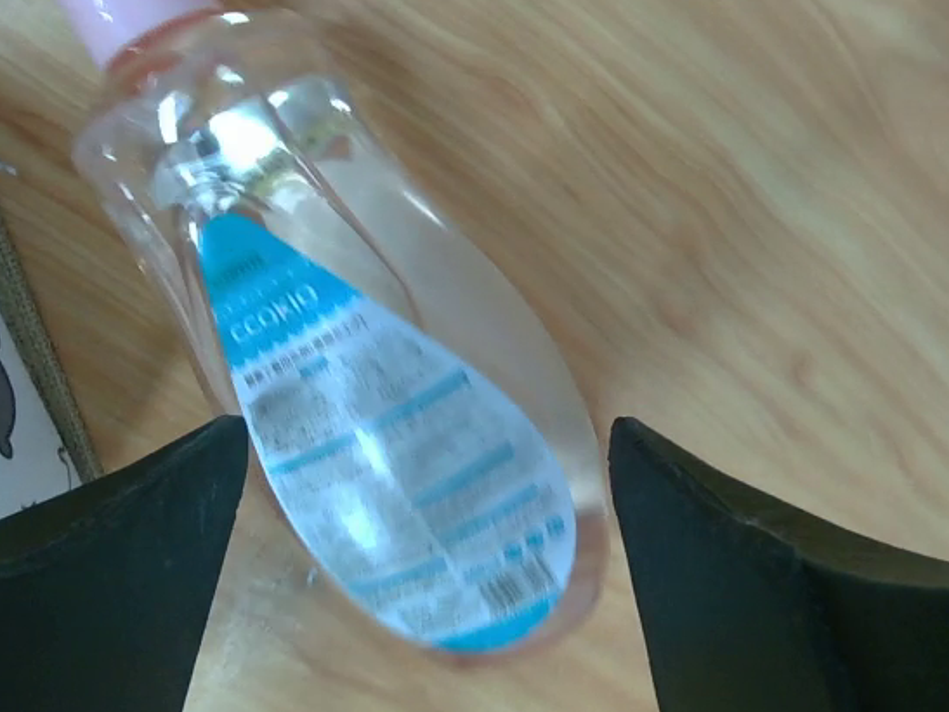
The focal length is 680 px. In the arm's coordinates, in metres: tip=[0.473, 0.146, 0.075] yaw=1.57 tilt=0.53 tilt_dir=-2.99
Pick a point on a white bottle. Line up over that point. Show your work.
White bottle: at (412, 405)
Where the gripper would land: (426, 429)
Gap right in the image ≈ -0.003 m
Gap up in the image ≈ 0.006 m
Image right, in the arm's axes = (cos(yaw), sin(yaw)) = (cos(1.57), sin(1.57)) = (0.001, 1.000)
Image up, in the arm's axes = (-sin(yaw), cos(yaw)) = (-1.000, 0.001)
Move = gap right × image right + gap up × image up = -0.003 × (0.001, 1.000) + 0.006 × (-1.000, 0.001) = (-0.006, -0.003) m
New position = tip + move = (0.473, 0.146) + (-0.006, -0.003) = (0.467, 0.143) m
Distance to move = √((-0.006)² + (-0.003)²) = 0.007 m
Lined up before the move (within 0.02 m)? 0.007 < 0.02, so yes
